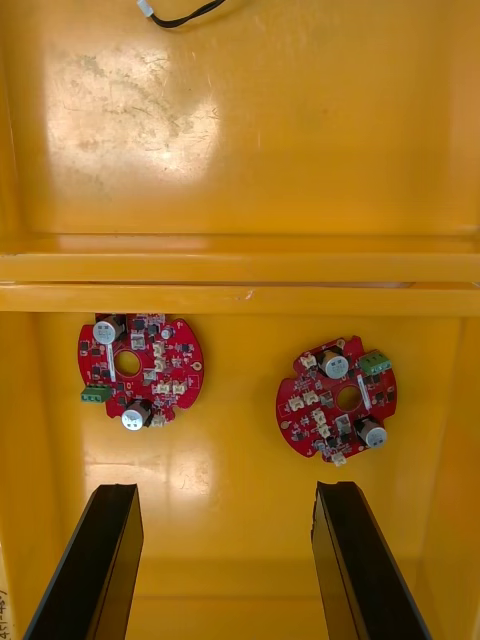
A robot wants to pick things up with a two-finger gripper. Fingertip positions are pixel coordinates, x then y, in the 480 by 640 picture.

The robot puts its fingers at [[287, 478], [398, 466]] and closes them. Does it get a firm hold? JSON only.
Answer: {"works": false, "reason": "misses"}

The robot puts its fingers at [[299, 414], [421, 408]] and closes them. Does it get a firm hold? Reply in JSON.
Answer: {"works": false, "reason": "finger_hits_object"}

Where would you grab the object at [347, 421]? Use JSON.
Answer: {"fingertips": [[265, 404], [387, 398]]}

